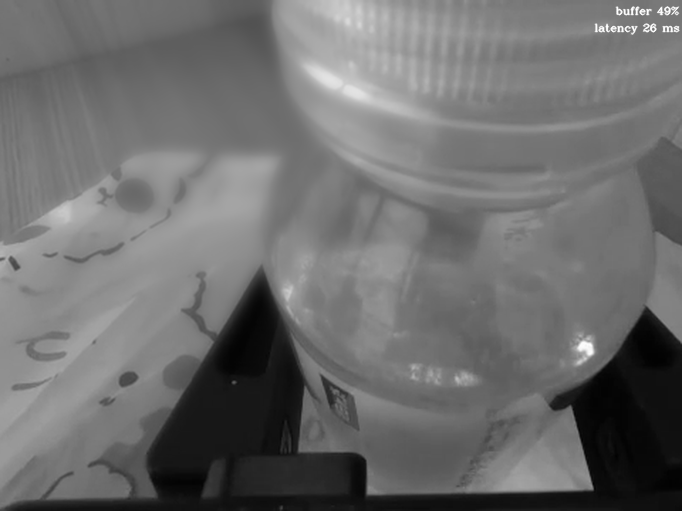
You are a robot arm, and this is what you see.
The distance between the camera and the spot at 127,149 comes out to 30.5 cm.
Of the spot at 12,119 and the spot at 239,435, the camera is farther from the spot at 12,119.
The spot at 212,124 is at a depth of 30.9 cm.
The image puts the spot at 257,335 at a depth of 9.0 cm.
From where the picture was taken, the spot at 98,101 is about 34.0 cm away.
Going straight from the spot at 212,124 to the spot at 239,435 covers 27.2 cm.
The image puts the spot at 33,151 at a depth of 31.3 cm.
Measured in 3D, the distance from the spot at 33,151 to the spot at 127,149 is 6.3 cm.
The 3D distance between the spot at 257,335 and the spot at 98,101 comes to 31.9 cm.
